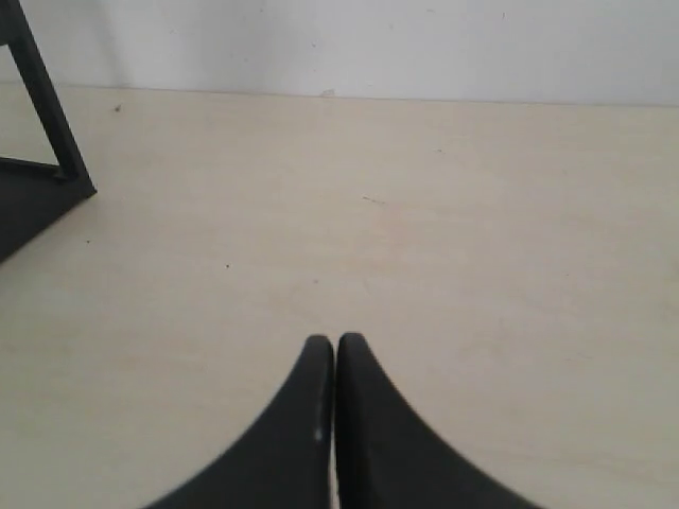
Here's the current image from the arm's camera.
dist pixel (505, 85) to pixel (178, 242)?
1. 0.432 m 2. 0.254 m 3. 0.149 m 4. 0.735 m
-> 1
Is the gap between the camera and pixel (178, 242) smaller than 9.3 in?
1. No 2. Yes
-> 1
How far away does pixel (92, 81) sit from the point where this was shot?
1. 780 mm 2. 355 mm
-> 1
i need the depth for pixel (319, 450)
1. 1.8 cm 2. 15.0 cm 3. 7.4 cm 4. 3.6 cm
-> 3
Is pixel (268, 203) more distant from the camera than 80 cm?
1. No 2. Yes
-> 1
